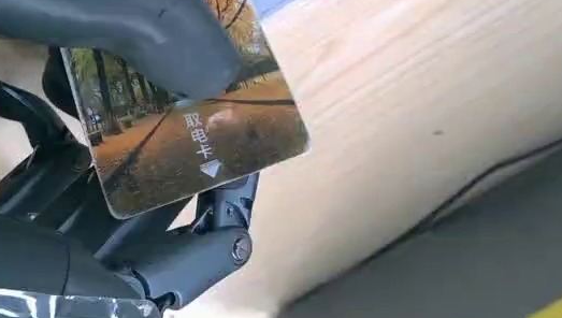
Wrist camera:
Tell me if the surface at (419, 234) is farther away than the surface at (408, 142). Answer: Yes
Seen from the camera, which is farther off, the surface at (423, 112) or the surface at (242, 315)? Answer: The surface at (242, 315)
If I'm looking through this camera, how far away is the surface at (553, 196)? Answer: 39.1 cm
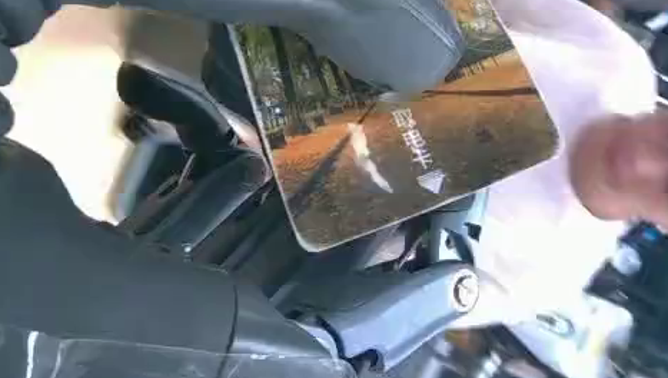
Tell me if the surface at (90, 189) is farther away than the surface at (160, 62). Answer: Yes
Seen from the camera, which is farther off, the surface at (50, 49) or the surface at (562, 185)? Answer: The surface at (562, 185)
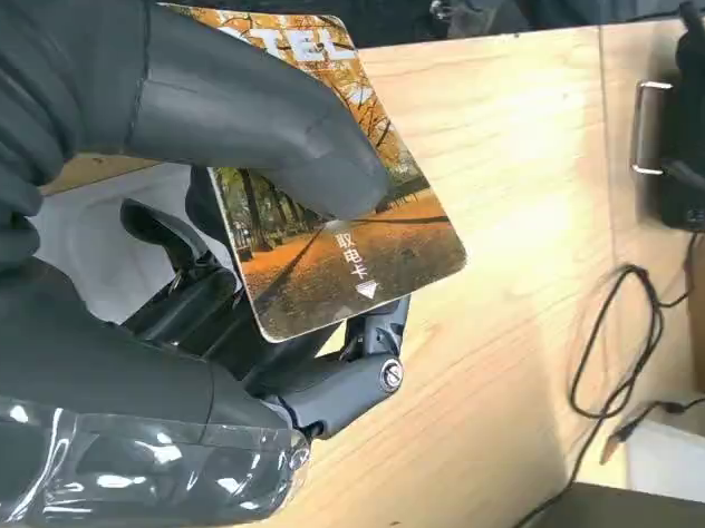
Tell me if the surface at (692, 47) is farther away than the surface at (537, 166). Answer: Yes
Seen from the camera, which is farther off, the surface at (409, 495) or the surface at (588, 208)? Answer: The surface at (588, 208)
